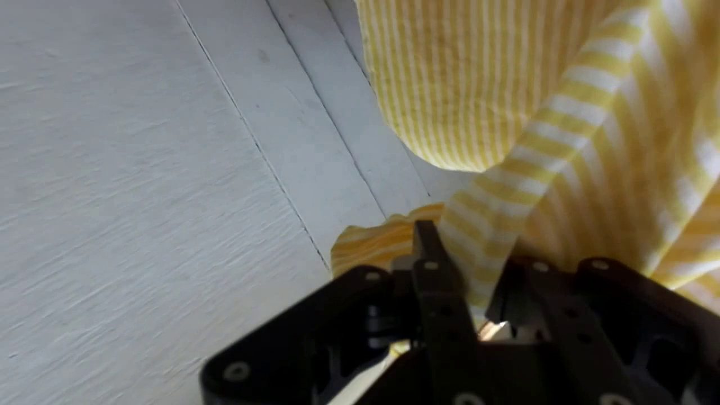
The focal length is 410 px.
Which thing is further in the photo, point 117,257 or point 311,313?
point 117,257

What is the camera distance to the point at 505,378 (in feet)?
0.278

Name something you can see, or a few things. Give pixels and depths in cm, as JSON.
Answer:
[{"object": "yellow towel", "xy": [607, 180], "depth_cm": 13.1}]

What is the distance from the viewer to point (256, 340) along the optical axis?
94 mm

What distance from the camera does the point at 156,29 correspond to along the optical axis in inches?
17.73

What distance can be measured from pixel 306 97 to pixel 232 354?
18.82 inches

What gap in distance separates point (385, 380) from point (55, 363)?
0.403m

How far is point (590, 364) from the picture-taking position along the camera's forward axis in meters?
0.078

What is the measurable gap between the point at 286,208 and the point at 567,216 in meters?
0.399

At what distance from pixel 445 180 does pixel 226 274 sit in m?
0.341

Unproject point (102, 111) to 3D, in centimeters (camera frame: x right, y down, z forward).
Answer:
(-25.9, -9.1, 41.0)

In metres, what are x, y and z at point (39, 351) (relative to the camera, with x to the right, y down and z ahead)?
(-0.280, 0.128, 0.357)

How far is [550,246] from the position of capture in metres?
0.132

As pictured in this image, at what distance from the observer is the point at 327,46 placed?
56.4 cm

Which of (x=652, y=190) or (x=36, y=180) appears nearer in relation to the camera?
(x=652, y=190)

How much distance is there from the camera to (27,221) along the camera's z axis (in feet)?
1.195

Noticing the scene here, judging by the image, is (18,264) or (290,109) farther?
(290,109)

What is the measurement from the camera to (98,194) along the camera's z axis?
0.398 m
